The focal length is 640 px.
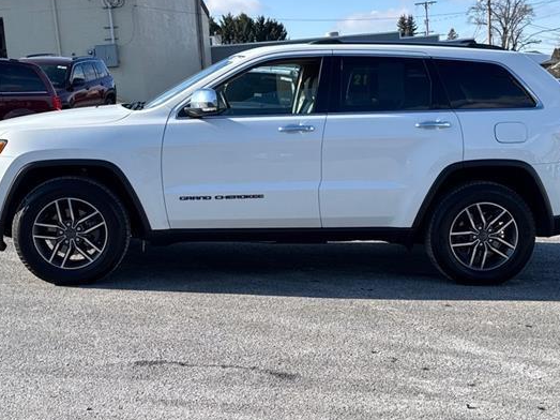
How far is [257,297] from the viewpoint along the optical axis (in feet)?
16.4

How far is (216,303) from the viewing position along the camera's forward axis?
4.85 meters

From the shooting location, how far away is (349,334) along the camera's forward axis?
425 cm

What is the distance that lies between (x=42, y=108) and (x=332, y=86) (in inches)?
322

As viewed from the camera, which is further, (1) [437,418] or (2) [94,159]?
(2) [94,159]

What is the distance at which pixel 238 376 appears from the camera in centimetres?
369

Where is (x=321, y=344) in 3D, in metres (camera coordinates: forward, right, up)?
(4.11, 0.27, -0.86)

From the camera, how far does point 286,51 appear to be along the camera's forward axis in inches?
205

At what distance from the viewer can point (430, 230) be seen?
5196 mm

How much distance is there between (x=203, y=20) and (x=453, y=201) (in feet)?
135

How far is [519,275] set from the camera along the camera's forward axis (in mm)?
5598

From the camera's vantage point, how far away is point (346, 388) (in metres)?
3.54

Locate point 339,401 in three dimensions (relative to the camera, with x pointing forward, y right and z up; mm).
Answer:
(3409, 319, -1014)

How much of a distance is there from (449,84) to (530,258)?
1.80m

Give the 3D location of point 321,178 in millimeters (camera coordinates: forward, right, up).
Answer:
(5032, 330, 250)

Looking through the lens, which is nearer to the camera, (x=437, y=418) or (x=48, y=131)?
(x=437, y=418)

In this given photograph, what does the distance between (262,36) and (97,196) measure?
64698 mm

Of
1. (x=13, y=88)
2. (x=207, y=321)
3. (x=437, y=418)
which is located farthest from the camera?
(x=13, y=88)

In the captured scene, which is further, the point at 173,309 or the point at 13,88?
the point at 13,88

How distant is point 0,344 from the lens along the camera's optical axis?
413cm

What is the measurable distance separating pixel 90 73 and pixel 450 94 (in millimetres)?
11925

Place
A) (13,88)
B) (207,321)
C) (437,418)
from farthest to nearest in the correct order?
(13,88), (207,321), (437,418)

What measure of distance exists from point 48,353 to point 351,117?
278 centimetres
